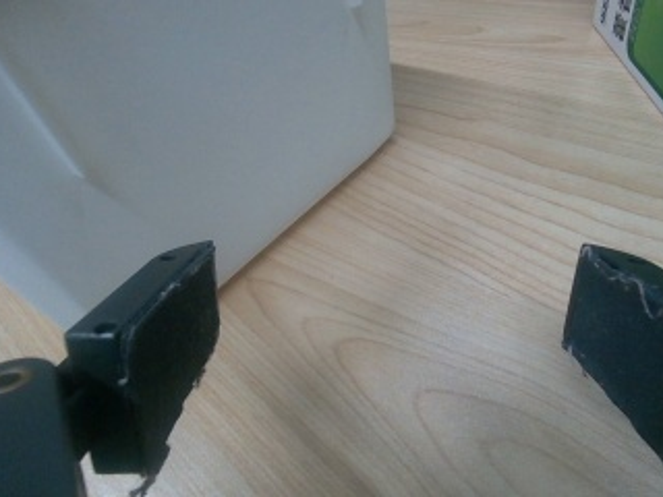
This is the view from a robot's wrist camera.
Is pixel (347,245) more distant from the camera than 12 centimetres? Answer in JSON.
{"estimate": true}
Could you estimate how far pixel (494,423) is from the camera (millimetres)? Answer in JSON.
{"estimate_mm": 116}
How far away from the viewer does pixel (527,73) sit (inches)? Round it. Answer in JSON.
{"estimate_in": 9}
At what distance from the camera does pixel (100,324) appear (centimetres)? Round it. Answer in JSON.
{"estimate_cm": 6}
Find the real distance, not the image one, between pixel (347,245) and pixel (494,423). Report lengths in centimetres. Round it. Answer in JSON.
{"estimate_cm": 8}
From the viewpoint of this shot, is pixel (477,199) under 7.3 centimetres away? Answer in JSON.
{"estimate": false}
